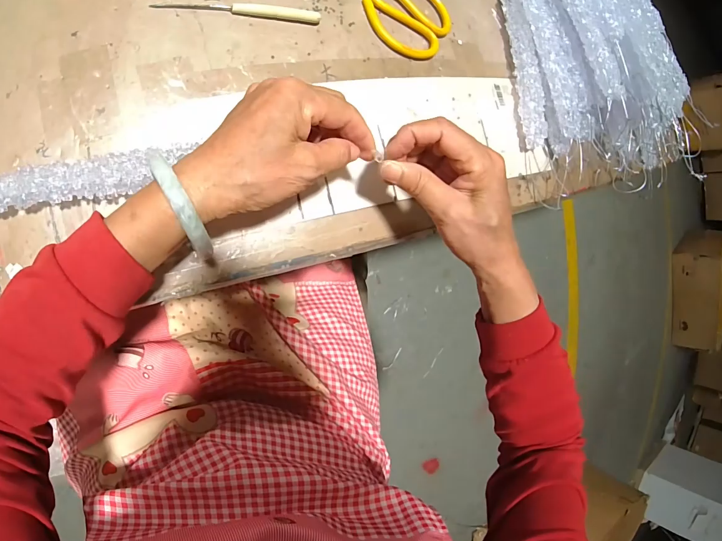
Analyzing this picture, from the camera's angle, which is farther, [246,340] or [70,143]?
[246,340]

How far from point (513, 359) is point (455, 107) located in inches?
9.64

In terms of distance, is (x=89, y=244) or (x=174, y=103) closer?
(x=89, y=244)

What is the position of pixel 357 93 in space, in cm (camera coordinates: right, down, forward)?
(0.2, -15.8, 32.0)

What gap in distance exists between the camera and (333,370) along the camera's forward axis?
44.3 centimetres

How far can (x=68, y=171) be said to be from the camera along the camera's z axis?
7.81 inches

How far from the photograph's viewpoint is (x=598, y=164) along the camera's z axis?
1.543ft

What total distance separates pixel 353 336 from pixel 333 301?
6.0cm

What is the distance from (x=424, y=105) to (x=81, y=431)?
0.514 meters

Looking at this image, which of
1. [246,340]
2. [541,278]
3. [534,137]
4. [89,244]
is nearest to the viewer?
[89,244]

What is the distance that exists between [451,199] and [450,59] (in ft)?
0.675

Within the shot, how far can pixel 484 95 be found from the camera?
0.378 m

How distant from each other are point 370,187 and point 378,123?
0.063m

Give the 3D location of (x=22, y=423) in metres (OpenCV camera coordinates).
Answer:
(-0.191, 0.097, 0.147)

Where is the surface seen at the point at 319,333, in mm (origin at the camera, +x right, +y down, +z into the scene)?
(-54, 83, 505)

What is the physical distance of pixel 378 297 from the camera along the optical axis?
1102mm

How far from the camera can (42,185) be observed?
0.192 m

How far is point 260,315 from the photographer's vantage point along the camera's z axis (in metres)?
0.466

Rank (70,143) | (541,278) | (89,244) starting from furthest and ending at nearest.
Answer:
(541,278) → (70,143) → (89,244)

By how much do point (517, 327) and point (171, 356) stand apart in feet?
1.040

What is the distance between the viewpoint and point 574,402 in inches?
11.75

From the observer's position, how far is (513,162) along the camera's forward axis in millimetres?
395

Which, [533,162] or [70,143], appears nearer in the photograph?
[70,143]
